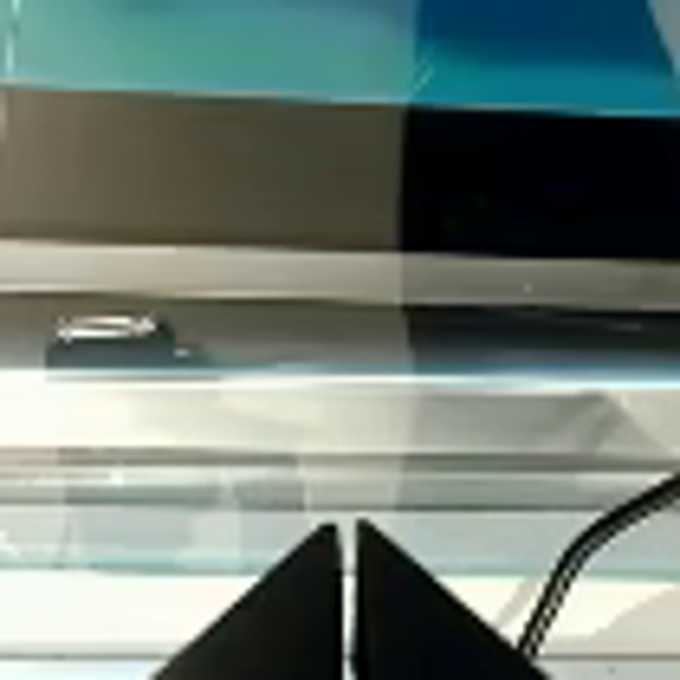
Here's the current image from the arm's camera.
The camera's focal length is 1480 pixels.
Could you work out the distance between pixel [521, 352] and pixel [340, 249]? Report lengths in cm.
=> approx 5.9 centimetres
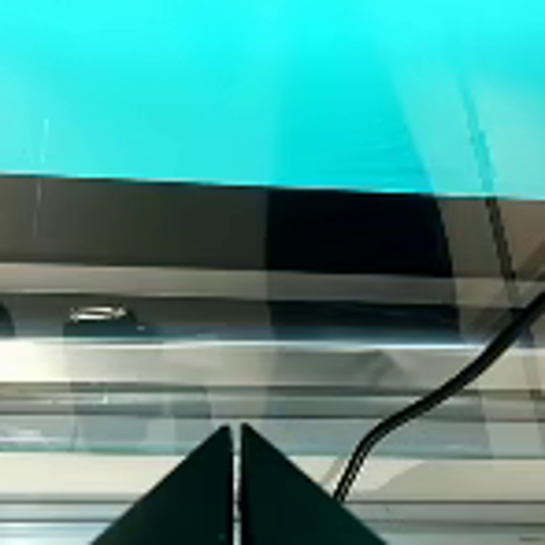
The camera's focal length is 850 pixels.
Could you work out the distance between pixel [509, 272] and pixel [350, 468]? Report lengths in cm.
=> approx 11.1 centimetres
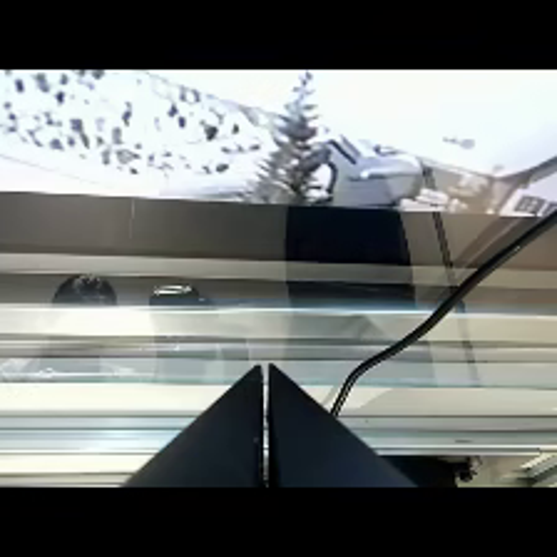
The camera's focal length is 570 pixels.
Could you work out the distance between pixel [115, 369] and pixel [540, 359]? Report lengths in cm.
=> approx 40.7 centimetres
